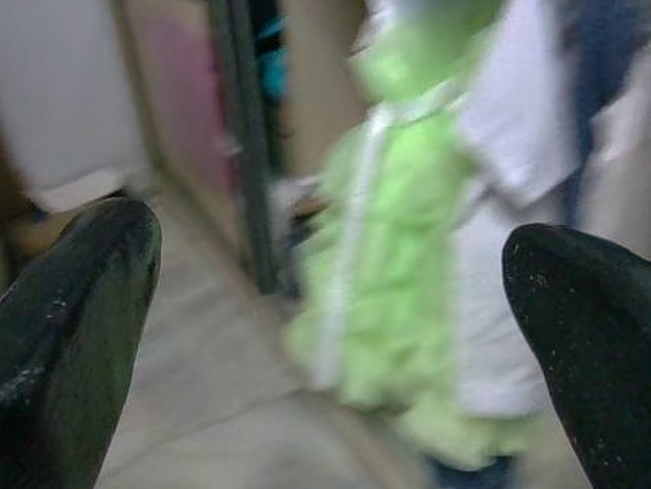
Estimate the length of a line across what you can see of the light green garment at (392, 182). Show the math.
True size ≈ 50.6 cm
Opposite edges: (382, 34), (412, 442)
Apparent size = √((412 - 382)² + (442 - 34)²) = 409 px
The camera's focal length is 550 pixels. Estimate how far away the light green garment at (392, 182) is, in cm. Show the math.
Distance from the camera = focal length × true size / apparent size = 550 × 50.6 / 409 = 68.0 cm
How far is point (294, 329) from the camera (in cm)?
86.1
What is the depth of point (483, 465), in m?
0.656
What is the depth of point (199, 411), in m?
0.968
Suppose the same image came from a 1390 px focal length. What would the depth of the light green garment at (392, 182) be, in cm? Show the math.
Distance from the camera = focal length × true size / apparent size = 1390 × 50.6 / 409 = 172.0 cm
